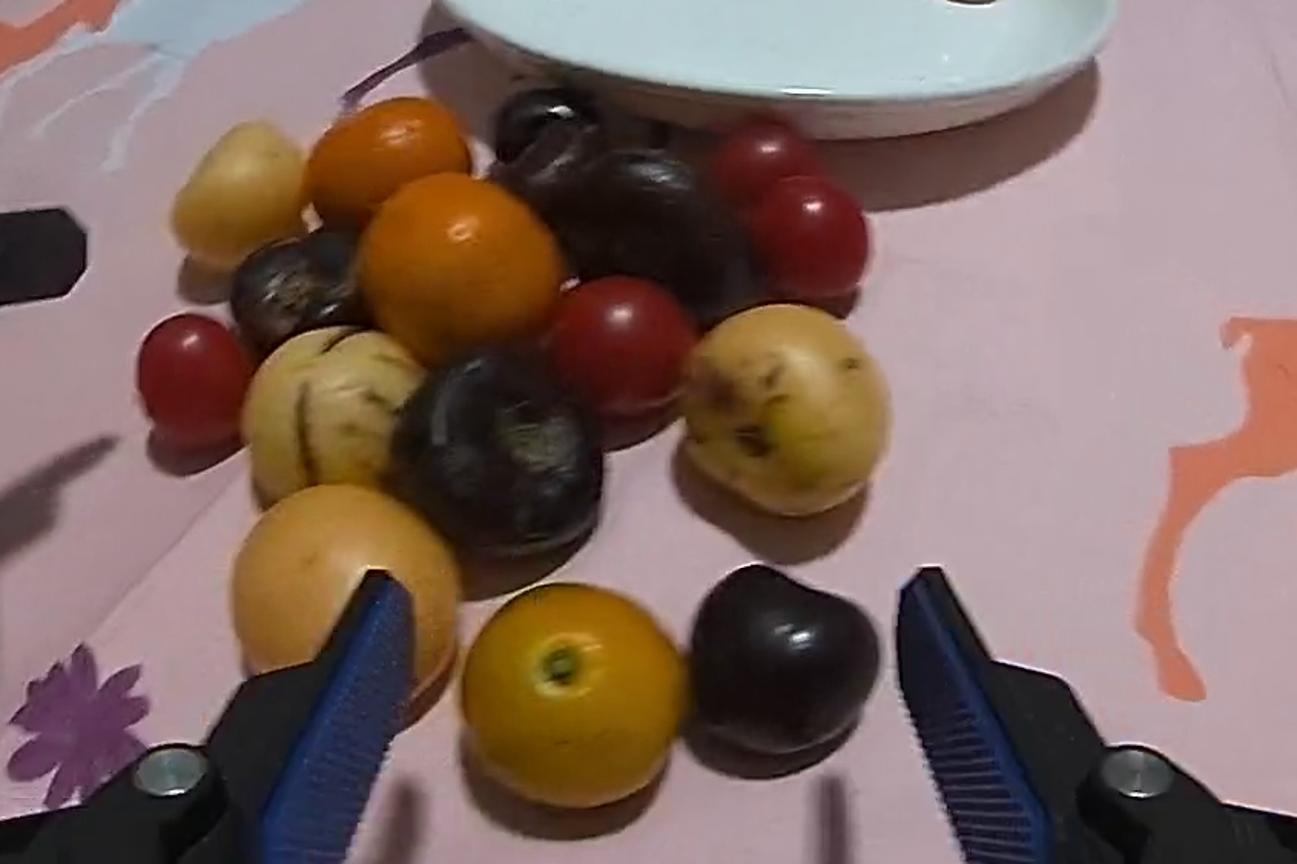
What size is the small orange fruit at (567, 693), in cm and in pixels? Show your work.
Physical span: about 3.3 cm
Opposite edges: (470, 650), (672, 741)
Apparent span = sqrt((672 - 470)^2 + (741 - 650)^2) = 222 px
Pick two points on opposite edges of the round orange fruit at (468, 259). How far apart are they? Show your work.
Physical span: about 4.2 cm
Opposite edges: (363, 291), (549, 235)
Apparent span = sqrt((549 - 363)^2 + (291 - 235)^2) = 194 px
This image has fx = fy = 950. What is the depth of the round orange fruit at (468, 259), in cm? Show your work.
Distance = focal length * physical span / apparent span = 950 * 4.2 / 194 = 20.6 cm
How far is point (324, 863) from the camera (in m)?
0.074
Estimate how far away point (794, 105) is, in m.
0.239
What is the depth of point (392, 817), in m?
0.144
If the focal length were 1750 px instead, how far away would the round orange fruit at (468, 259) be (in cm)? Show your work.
Distance = focal length * physical span / apparent span = 1750 * 4.2 / 194 = 37.9 cm
